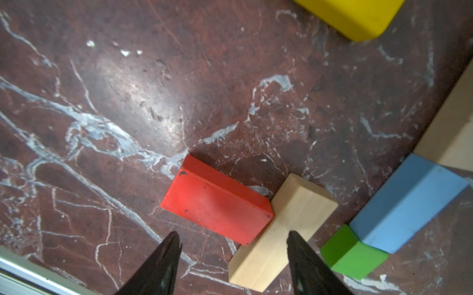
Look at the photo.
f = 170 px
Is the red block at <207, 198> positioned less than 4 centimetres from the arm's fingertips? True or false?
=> true
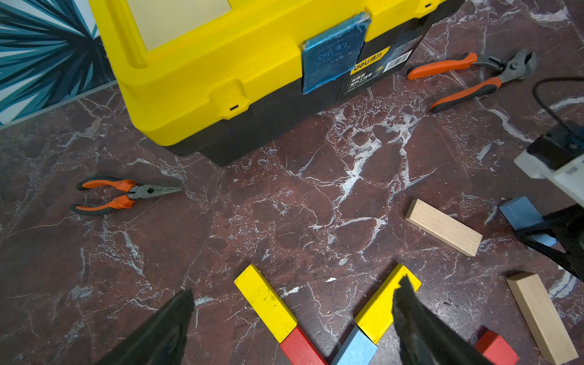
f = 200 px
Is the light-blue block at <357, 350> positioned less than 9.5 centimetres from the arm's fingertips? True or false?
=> false
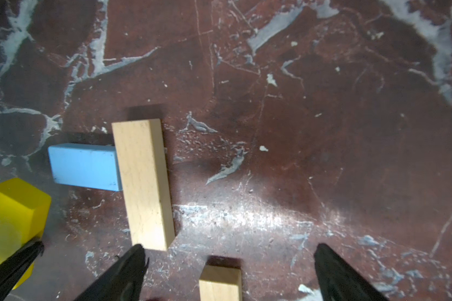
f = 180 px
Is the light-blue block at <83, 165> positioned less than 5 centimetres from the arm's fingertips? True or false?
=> false
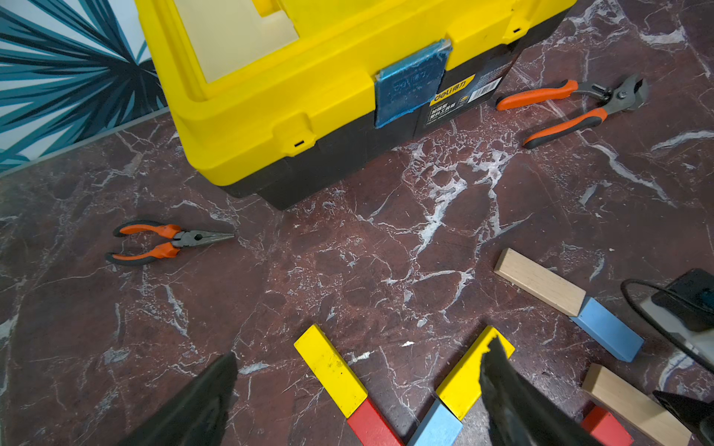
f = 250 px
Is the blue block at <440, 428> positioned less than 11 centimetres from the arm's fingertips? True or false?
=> false
